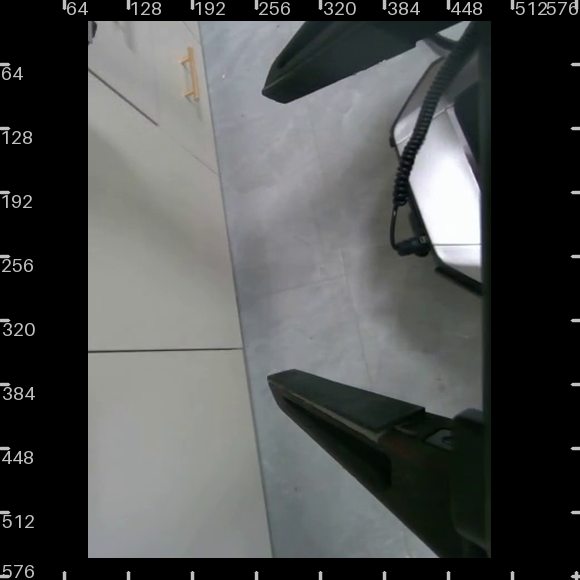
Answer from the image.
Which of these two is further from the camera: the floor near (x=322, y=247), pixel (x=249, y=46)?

pixel (x=249, y=46)

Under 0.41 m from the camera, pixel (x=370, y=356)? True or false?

False

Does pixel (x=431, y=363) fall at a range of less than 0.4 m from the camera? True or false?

False

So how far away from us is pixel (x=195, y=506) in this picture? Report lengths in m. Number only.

0.484

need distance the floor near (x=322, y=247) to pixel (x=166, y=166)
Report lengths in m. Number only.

0.365

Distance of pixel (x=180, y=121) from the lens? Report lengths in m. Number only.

0.707

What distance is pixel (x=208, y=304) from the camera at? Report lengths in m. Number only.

0.641

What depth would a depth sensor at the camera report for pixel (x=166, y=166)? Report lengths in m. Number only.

0.623

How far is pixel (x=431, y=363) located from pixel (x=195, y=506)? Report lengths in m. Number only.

0.474

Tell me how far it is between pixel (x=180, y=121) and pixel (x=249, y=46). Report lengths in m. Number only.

0.447

